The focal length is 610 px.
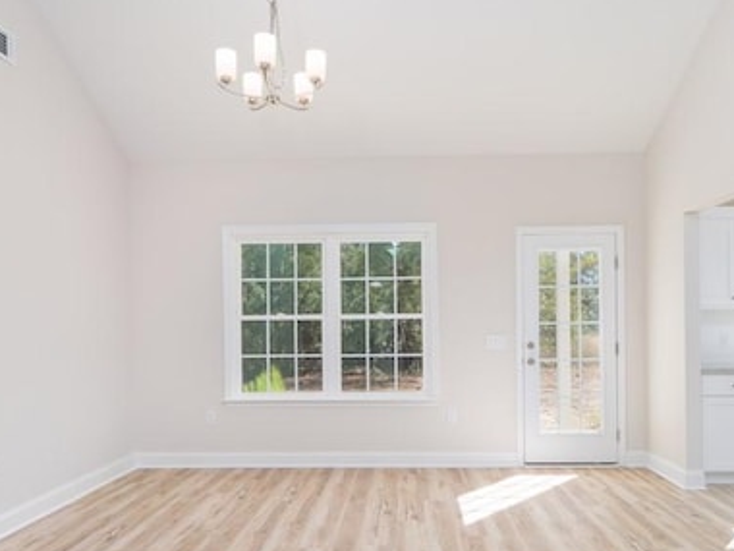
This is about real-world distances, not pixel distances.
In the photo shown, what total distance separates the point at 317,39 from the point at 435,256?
2.10m

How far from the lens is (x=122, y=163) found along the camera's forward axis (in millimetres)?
5918

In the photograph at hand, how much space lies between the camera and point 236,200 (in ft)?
19.5

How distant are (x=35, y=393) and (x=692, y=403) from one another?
5.00m

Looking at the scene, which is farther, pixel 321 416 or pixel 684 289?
pixel 321 416

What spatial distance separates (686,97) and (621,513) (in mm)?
3240

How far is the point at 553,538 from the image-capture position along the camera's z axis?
3.61 meters

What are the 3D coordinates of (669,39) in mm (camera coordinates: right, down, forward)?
(2266, -1743, 4655)

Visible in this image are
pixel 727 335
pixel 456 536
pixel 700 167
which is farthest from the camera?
pixel 727 335

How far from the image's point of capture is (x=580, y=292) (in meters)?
5.63

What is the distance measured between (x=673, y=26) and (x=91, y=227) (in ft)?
15.8

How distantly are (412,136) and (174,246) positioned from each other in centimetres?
246

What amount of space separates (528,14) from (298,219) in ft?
8.63

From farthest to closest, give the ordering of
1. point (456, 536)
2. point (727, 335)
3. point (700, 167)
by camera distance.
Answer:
point (727, 335)
point (700, 167)
point (456, 536)

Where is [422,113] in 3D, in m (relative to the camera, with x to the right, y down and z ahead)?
(0.48, -1.37, 5.37)

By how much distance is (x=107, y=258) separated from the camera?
5.49 meters

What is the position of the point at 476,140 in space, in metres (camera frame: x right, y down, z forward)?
(1.00, -1.21, 5.63)

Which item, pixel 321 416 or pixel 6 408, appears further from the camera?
pixel 321 416

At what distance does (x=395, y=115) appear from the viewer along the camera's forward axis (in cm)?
541

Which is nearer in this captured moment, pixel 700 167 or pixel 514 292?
pixel 700 167

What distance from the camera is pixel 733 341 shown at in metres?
5.47

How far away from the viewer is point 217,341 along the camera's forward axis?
5.83 m

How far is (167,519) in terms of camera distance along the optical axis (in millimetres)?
4151
